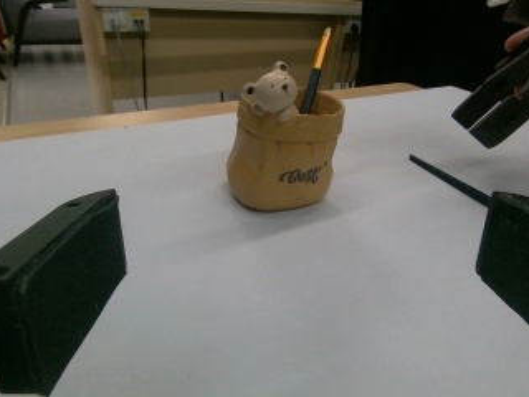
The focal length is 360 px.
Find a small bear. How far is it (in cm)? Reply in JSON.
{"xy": [271, 93], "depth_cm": 22.0}
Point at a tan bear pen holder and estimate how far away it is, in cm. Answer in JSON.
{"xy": [278, 164], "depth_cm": 25.1}
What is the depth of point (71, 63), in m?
3.278
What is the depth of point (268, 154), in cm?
24.8
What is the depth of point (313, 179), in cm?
26.6
